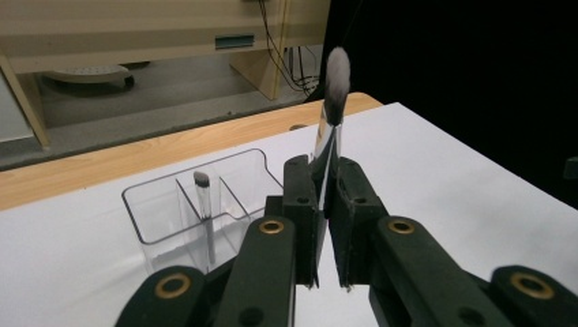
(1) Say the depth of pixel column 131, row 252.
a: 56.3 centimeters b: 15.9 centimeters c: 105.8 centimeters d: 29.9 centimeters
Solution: d
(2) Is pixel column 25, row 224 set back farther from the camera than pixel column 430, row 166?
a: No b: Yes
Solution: a
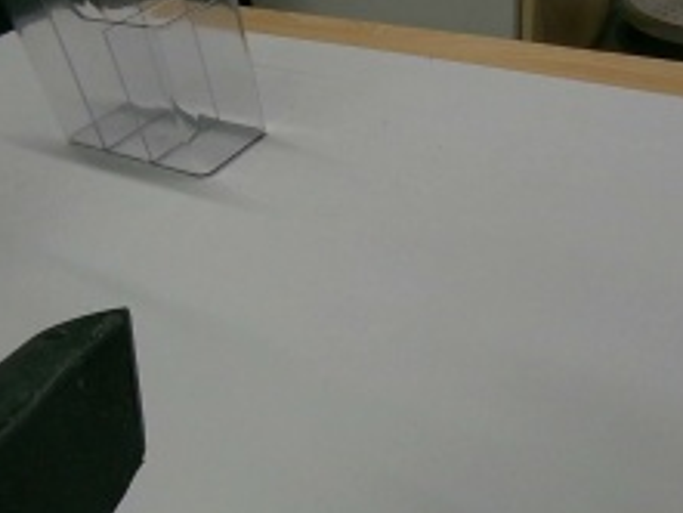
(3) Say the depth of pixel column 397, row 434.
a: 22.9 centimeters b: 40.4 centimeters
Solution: a
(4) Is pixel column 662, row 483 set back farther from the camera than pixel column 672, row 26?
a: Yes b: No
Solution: b
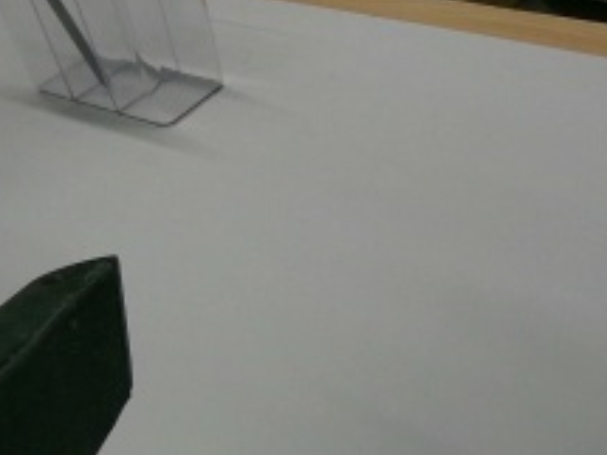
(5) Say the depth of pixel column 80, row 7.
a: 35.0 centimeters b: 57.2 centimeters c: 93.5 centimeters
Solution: a
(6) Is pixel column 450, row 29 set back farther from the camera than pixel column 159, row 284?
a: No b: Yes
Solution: b
